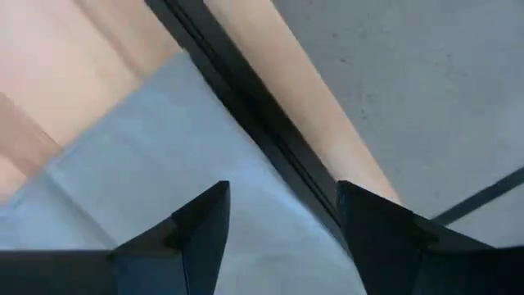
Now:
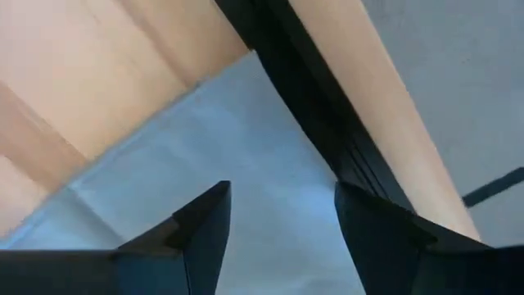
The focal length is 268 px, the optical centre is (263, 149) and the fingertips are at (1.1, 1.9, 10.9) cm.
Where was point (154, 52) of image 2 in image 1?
[113, 51]
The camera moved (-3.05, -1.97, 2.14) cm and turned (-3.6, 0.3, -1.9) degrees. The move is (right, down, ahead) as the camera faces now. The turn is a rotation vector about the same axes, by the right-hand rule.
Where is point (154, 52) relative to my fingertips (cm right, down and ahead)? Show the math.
In image 1: (113, 51)
Lens distortion: small
Corrected for the turn = (113, 51) rotated by (3.6, -0.3, 1.9) degrees = (111, 26)
Shift in x = 111 - 154 = -43 px
Pixels from centre = 111 - 263 = -152 px
Depth = (focal length * move right - pixels from centre * move ahead) / shift = (268 * (-3.05) - (-152) * 2.14) / (-43) = (-817.4 - (-325.28)) / (-43) = -492.12 / (-43) = 11.4 cm
Right of the camera = (x - centre x) * depth / focal length = (154 - 263) * 11.4 / 268 = -4.6 cm
Down from the camera = (y - centre y) * depth / focal length = (52 - 149) * 11.4 / 268 = -4.1 cm
From the fingertips = (right, down, depth) - fingertips = (-4.6, -4.1, 11.4) - (1.1, 1.9, 10.9) = (-5.7, -6.0, 0.5) cm
If I closed now, would that point be between the fingertips? no
